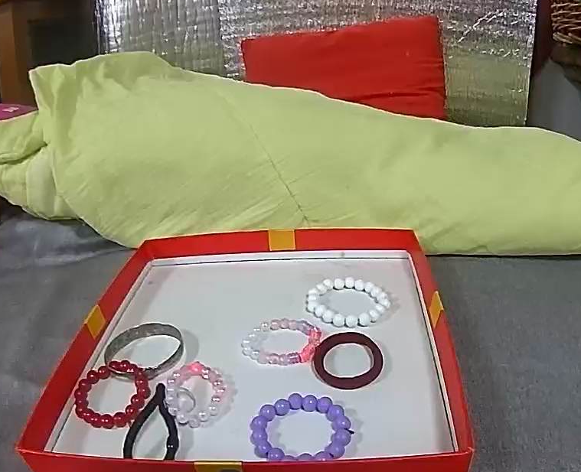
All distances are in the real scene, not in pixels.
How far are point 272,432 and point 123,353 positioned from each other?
0.153 m

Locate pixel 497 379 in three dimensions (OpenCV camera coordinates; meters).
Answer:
(0.141, 0.094, 0.288)

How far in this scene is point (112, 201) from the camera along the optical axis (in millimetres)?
497

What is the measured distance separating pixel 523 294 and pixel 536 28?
77.7 cm

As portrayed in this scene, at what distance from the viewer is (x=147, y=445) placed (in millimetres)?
259

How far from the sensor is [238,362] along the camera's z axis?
0.322m

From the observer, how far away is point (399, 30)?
0.914m

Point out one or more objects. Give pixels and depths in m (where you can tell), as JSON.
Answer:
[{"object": "silver bangle", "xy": [152, 346]}, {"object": "red pillow", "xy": [350, 62], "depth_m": 0.924}, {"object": "green quilt", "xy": [315, 169], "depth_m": 0.477}, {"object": "clear pink bead bracelet", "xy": [198, 395]}, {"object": "red bead bracelet", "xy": [112, 404]}, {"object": "dark maroon ring", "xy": [350, 360]}]

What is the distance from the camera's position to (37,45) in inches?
35.70

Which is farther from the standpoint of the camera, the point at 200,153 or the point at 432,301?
the point at 200,153

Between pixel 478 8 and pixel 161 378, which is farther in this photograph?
pixel 478 8

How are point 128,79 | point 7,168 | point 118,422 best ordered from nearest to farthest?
1. point 118,422
2. point 7,168
3. point 128,79

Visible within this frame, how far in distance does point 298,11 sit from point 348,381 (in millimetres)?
903

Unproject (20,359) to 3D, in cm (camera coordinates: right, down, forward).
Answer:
(-24.4, 9.2, 36.1)

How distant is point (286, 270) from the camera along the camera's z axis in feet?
1.434

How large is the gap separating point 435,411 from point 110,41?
110.5 cm

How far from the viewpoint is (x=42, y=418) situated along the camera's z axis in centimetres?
26.5

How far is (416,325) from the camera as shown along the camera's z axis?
1.131 feet
